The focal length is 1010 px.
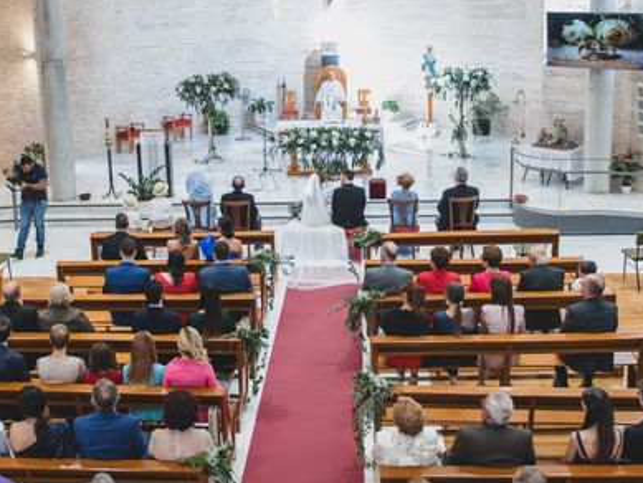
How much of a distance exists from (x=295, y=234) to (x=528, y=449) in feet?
22.4

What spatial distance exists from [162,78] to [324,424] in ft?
47.1

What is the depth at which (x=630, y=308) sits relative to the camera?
38.7ft

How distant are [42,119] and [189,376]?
12890 millimetres

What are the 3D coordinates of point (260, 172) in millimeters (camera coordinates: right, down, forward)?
(-1151, -1292, 18949)

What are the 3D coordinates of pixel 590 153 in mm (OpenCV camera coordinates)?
(4695, -1543, 17568)

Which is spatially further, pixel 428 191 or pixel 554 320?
pixel 428 191

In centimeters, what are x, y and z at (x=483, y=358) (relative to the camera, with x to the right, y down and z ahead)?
(137, 98, 865)

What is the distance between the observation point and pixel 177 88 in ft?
70.0

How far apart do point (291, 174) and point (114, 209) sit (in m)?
3.29

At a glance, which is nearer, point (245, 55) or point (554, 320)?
point (554, 320)

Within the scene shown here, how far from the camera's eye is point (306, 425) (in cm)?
860

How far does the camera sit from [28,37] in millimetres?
19873

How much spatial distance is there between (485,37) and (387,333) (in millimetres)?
13763

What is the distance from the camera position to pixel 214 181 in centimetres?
1844

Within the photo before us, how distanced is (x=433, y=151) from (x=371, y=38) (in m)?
3.52

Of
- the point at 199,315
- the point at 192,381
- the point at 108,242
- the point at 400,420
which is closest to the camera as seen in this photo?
the point at 400,420

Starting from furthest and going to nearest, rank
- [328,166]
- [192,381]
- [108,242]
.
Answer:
1. [328,166]
2. [108,242]
3. [192,381]

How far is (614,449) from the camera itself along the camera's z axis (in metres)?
6.36

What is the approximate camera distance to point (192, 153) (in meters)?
20.8

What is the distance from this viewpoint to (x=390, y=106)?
22.2 meters

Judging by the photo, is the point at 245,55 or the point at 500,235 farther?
the point at 245,55

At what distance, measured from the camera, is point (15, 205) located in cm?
1595
